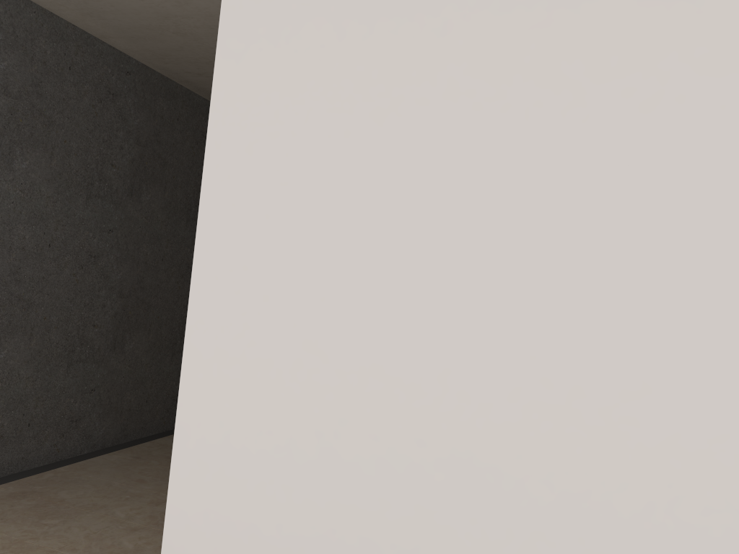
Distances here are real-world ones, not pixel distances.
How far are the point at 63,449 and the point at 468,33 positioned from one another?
3.44 meters

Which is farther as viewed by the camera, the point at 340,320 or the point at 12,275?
the point at 12,275

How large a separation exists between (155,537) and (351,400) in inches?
68.5

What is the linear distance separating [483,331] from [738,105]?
0.73 metres

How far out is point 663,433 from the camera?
139 cm

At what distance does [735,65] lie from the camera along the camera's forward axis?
1.38 m

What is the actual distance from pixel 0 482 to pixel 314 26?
2.95 m

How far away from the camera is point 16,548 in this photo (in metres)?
2.59

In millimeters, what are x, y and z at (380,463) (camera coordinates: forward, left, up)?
(1585, -28, -462)

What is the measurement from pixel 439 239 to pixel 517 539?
0.72 metres

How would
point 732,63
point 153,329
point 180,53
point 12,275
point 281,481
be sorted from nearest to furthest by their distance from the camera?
point 732,63 → point 281,481 → point 12,275 → point 180,53 → point 153,329

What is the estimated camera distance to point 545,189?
1493mm

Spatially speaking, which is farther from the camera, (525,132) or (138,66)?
(138,66)

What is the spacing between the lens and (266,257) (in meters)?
1.72

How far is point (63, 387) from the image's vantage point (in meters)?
3.76

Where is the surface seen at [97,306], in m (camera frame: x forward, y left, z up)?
(3.95, 1.68, -0.18)

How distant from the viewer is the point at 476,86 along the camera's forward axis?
1557 mm

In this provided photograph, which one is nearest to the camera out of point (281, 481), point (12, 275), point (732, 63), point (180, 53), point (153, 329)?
point (732, 63)

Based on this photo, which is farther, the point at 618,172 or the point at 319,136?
the point at 319,136

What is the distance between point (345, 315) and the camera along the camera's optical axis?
1637mm

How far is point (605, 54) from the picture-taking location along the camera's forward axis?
147 cm

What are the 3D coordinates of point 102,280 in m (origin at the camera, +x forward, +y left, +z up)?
(3.98, 1.66, -0.02)

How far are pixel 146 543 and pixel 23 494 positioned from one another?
868mm
